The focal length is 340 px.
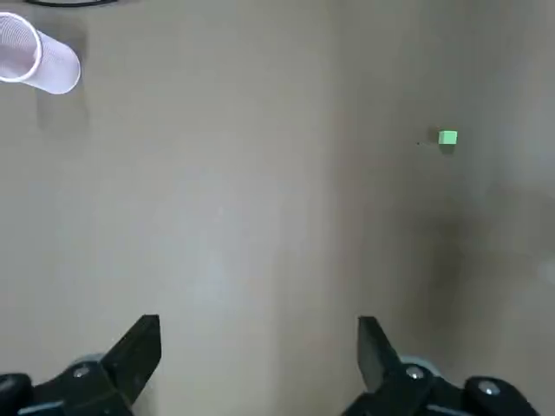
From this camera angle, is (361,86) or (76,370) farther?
(361,86)

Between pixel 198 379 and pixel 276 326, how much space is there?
183mm

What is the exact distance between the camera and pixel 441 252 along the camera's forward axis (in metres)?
0.578

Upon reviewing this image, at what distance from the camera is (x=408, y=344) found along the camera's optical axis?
60.1 centimetres

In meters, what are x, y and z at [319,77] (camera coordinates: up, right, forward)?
(0.224, 0.067, 0.554)

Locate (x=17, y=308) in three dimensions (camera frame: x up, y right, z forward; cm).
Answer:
(-18.1, -49.1, 62.7)

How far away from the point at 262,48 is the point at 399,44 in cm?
22.3

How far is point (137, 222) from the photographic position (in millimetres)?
597

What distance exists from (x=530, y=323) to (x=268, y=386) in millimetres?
480

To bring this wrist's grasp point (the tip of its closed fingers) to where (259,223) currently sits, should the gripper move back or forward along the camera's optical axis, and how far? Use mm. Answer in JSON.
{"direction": "forward", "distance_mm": 431}

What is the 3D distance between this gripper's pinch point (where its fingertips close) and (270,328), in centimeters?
48.1

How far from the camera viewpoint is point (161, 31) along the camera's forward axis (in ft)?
1.835

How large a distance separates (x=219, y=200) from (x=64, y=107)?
0.316 metres

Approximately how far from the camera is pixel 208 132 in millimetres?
573

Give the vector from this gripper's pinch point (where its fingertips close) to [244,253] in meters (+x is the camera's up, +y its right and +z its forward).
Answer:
(-0.021, -0.052, 0.439)

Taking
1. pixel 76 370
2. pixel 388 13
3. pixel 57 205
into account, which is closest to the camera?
pixel 76 370

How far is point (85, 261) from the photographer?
0.610 metres

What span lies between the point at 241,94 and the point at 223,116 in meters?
0.047

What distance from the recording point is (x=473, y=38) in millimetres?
535

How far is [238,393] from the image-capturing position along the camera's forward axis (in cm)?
62.8

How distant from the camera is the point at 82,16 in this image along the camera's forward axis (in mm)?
565

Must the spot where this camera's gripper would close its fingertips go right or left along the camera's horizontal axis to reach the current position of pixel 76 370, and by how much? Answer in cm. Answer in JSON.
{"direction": "left", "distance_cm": 5.0}

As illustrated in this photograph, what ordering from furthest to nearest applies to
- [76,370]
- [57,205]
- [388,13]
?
1. [57,205]
2. [388,13]
3. [76,370]

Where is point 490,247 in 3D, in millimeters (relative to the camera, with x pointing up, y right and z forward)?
(-59, 363, 572)

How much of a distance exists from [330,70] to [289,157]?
157mm

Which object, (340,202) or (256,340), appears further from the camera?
(256,340)
